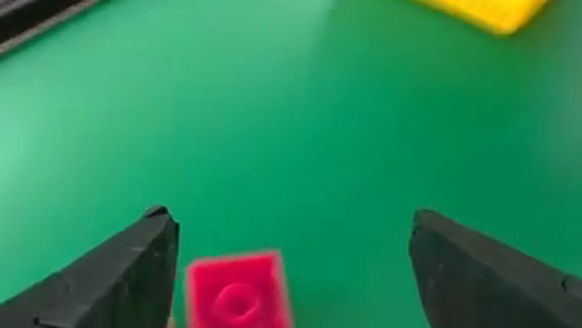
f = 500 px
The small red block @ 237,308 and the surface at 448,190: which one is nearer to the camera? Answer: small red block @ 237,308
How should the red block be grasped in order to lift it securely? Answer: It should be held firmly but gently by two opposite sides and lifted straight up.
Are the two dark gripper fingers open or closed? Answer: The gripper fingers are open, with a gap between them.
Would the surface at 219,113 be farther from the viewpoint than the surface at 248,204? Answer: Yep
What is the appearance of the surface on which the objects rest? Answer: The objects rest on a plain, smooth green surface.
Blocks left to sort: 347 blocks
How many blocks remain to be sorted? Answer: There are 347 blocks left to sort.
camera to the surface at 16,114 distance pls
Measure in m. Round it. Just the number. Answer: 0.26
